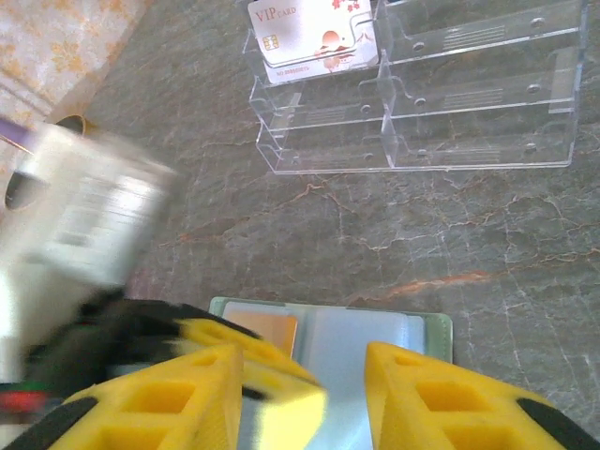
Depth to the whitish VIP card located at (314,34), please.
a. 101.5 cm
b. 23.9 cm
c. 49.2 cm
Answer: b.
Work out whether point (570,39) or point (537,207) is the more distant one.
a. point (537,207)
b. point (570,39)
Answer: b.
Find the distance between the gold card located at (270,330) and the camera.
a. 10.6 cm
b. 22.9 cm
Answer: b.
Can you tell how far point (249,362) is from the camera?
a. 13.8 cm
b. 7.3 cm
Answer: a.
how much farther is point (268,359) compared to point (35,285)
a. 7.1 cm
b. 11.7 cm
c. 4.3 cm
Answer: c.
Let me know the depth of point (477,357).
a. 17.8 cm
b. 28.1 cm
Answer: a.
